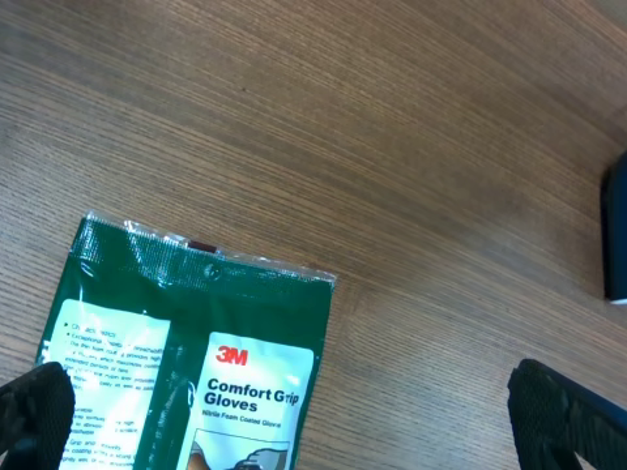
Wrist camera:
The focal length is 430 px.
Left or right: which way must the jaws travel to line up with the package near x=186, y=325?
left
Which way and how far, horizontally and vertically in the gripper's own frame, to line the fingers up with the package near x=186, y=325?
left: 5.3cm, down: 6.2cm
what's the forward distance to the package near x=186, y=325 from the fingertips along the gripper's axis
~10.0cm
